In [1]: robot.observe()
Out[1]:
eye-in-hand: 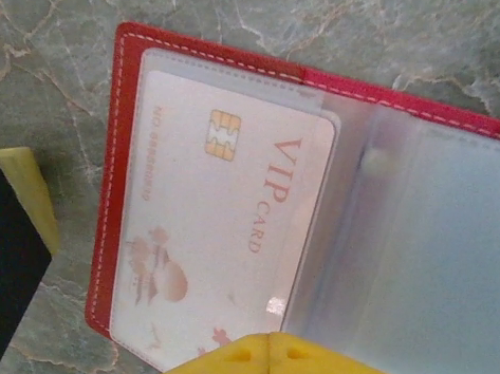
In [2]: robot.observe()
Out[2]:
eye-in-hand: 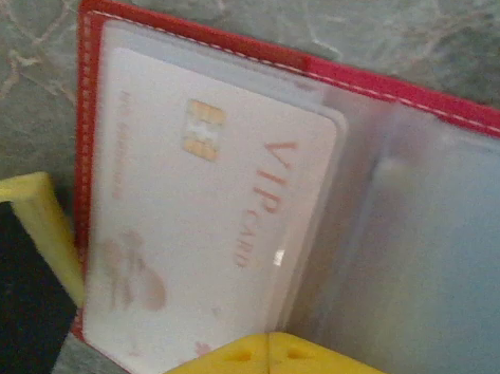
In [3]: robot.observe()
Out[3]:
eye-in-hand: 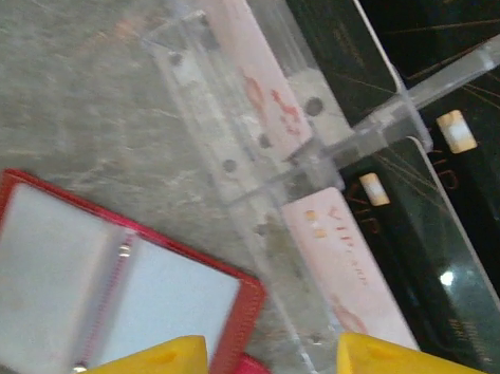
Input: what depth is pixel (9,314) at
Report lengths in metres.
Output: The camera is 0.231m from pixel (9,314).
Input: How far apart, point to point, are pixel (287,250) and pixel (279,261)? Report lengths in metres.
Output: Straight line: 0.007m.
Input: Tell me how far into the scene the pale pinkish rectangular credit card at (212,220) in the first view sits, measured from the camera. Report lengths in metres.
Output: It's roughly 0.117m from the lens.
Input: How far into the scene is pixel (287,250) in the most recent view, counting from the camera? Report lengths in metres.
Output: About 0.210m.
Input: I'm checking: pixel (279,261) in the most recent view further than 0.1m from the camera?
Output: yes
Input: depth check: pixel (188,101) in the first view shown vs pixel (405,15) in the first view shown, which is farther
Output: Looks like pixel (188,101) in the first view shown.
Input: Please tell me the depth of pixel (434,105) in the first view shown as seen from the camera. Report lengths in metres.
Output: Maybe 0.085m.
